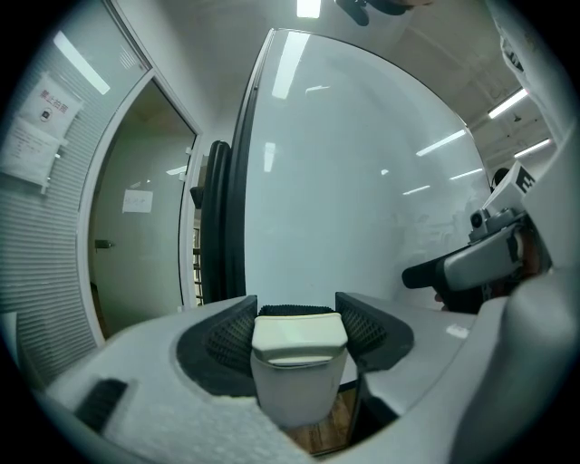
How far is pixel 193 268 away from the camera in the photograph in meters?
1.242

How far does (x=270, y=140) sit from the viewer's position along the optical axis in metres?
0.135

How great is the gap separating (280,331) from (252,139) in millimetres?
173

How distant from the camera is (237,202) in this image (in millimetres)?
123

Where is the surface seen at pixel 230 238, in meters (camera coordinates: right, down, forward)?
(-0.056, 0.007, 0.118)

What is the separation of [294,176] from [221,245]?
98mm

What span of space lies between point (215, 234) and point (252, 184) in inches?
2.33

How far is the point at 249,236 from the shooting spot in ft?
0.409

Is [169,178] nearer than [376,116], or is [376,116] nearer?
[376,116]

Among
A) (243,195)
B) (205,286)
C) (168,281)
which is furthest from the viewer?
(168,281)

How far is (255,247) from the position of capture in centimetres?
12.5

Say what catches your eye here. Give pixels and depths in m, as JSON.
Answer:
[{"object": "eraser", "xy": [298, 345], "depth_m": 0.054}]

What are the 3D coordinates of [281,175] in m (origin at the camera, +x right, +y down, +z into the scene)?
(-0.011, -0.058, 0.134)

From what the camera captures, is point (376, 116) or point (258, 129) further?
point (376, 116)

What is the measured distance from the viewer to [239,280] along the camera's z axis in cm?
11.7

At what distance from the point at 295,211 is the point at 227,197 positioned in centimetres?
6.8

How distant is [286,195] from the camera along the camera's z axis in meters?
0.133

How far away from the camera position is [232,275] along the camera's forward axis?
0.378 feet
